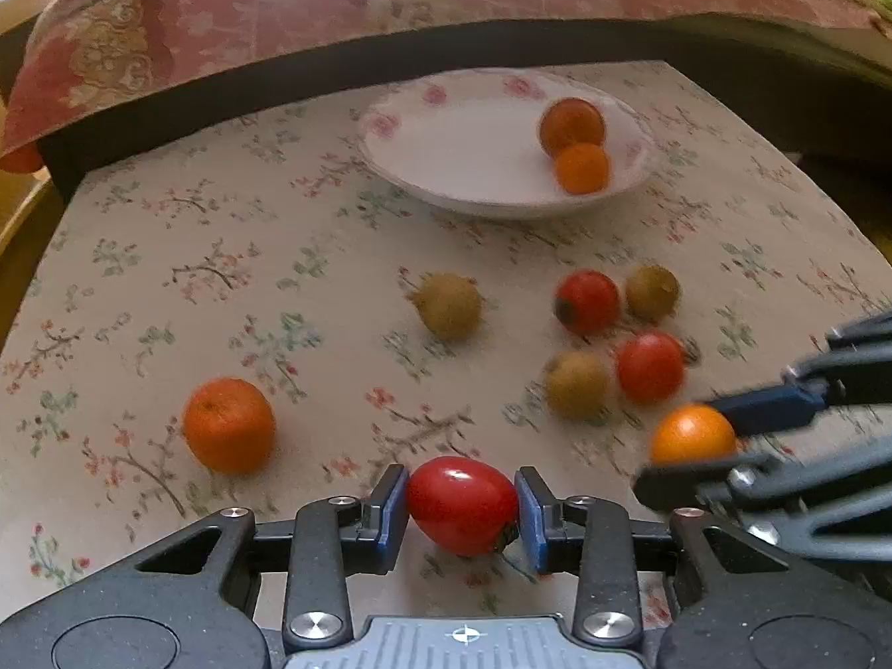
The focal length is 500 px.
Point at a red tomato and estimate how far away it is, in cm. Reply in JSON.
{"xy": [460, 504], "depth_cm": 13.2}
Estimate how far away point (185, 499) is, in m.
0.17
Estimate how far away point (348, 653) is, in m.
0.06
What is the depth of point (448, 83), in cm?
32.1
